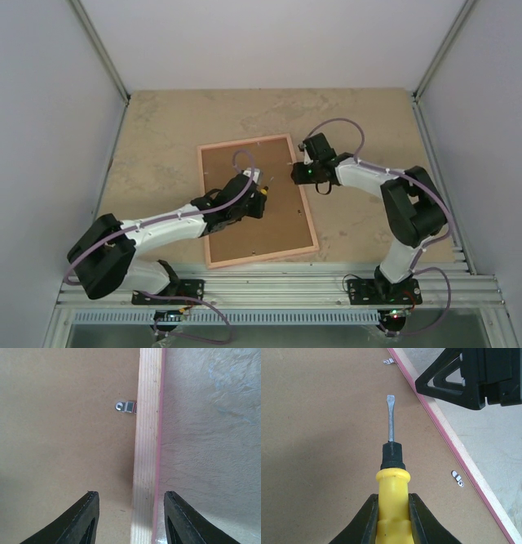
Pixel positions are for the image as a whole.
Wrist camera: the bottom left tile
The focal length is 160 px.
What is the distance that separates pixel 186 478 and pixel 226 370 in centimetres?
8.1

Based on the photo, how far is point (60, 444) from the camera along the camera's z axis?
0.14 m

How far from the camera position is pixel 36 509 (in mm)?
147

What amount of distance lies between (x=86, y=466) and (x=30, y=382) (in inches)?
3.97

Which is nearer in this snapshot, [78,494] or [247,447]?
[247,447]

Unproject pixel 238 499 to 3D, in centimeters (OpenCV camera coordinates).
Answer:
(7.2, 3.7, 10.6)

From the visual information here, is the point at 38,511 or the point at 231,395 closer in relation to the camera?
the point at 231,395

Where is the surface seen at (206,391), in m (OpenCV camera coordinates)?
(0.054, -0.039, 0.113)

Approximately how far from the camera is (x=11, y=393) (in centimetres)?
16.0

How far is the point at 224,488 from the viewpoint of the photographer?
0.357 ft

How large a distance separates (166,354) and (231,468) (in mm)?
96

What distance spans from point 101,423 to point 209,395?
8.4cm

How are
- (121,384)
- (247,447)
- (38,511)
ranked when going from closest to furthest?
(247,447) → (121,384) → (38,511)

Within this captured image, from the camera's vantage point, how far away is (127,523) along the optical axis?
12.4 centimetres

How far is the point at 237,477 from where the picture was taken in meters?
0.11

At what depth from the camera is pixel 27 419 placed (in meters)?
0.15

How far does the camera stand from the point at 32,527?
0.487ft

